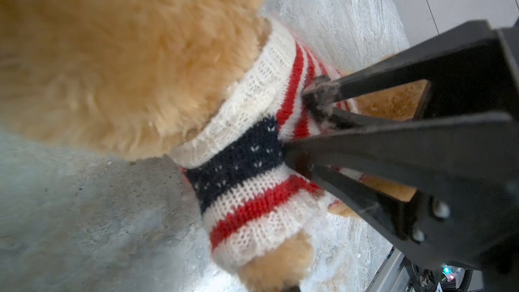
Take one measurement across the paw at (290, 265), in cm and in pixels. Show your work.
Physical span ≈ 2.8 cm
Opposite edges: (250, 291), (313, 252)
Span in pixels = √((313 - 250)² + (291 - 252)²) = 74 px
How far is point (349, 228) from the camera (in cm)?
24.8
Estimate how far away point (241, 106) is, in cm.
8.3
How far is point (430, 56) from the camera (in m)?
0.084
